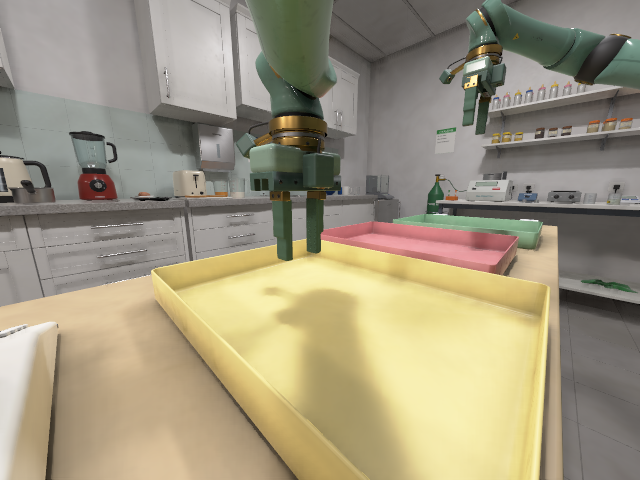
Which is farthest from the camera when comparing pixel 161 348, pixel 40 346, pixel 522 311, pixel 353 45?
pixel 353 45

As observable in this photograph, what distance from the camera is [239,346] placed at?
0.257m

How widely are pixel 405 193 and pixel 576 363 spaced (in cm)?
241.8

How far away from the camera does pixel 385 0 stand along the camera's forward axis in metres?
2.284

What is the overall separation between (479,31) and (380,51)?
3.329 m

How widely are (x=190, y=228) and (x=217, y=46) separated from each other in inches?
51.26

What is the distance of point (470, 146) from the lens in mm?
2731

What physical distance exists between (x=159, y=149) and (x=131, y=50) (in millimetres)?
623

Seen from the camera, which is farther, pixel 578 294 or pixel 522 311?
pixel 578 294

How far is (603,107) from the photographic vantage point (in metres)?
2.031

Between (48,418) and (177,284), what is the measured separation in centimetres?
23.9

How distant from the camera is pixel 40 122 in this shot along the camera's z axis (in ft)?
4.451

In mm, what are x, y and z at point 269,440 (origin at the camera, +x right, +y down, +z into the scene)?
(-33, 131, 155)

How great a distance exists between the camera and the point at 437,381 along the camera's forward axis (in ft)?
0.687

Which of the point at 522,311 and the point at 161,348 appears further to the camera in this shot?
the point at 522,311

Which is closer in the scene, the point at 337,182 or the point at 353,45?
the point at 337,182

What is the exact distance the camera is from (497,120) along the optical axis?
253.0cm

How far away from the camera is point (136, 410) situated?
0.609 ft

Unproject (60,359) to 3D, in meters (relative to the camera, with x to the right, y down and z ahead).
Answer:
(-0.263, 0.121, 0.242)

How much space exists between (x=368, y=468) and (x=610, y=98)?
3.316m

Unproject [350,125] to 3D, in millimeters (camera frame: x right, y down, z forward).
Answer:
(358, -1345, 2799)

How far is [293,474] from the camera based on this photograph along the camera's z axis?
0.144 meters

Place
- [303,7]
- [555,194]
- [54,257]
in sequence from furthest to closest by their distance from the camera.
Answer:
[555,194] → [54,257] → [303,7]
